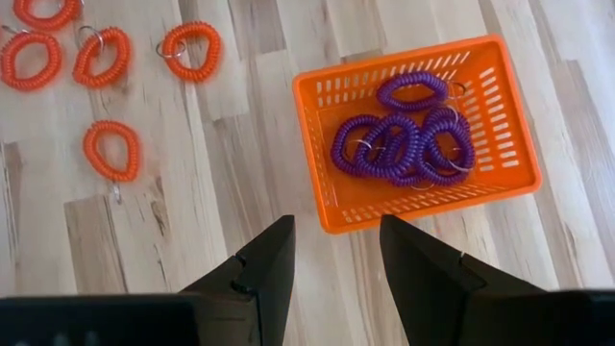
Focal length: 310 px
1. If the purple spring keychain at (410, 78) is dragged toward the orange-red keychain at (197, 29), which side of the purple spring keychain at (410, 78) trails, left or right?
Right
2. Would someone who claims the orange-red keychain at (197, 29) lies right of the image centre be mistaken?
Yes
